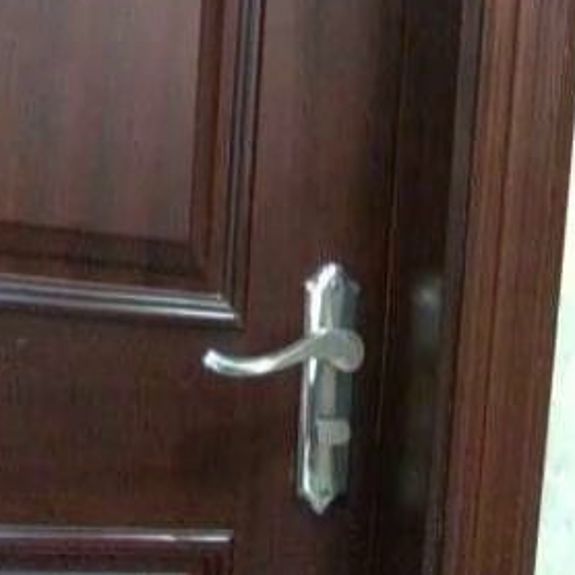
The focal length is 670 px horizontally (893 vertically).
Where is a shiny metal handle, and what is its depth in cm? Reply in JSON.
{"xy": [338, 346], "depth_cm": 51.3}
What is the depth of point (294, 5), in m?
0.52
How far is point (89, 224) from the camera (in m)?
0.49
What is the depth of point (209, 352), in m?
0.51
